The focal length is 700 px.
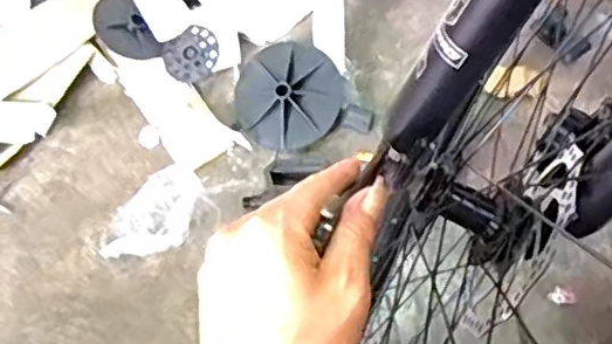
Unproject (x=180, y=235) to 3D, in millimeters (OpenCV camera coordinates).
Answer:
(-138, 71, 787)

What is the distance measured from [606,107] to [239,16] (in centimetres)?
57.0

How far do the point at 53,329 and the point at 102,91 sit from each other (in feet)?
0.97

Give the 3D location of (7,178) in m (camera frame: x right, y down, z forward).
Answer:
(-0.356, 0.008, 0.865)

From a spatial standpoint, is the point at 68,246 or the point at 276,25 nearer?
the point at 68,246

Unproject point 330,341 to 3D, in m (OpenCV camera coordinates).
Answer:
(0.011, 0.076, 0.312)

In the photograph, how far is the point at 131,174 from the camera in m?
0.86

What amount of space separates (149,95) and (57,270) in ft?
0.78

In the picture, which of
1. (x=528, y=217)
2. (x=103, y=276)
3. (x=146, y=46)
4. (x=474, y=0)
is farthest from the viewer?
(x=146, y=46)

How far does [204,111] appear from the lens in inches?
34.58

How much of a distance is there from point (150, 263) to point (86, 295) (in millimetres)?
83

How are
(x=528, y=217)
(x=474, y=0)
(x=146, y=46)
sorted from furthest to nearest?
1. (x=146, y=46)
2. (x=528, y=217)
3. (x=474, y=0)

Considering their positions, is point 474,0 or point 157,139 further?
point 157,139

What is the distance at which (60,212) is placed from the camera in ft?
2.77

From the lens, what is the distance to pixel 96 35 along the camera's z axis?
2.993 ft

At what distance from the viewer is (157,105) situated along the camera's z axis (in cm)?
88.5

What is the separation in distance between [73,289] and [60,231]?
0.241 ft

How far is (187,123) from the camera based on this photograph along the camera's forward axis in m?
0.87

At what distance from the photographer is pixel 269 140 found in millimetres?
866

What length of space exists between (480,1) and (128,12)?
64.4 centimetres

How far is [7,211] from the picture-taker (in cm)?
84.9

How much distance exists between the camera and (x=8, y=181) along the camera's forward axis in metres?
0.86

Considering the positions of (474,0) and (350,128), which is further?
(350,128)
